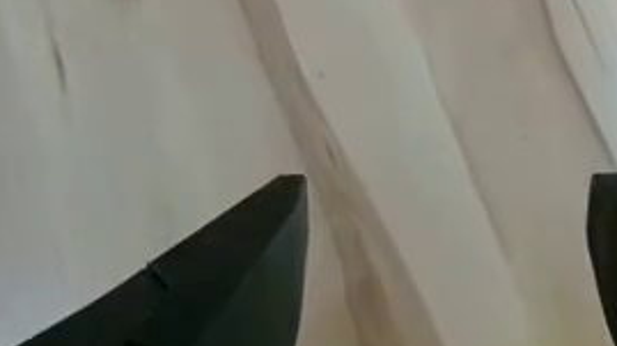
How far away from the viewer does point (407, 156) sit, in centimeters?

26.6cm

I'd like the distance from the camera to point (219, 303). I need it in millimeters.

71mm

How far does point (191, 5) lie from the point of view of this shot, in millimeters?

267mm

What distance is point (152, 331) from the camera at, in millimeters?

67mm

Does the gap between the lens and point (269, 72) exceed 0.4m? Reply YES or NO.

NO

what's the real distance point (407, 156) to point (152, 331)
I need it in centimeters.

20.6cm

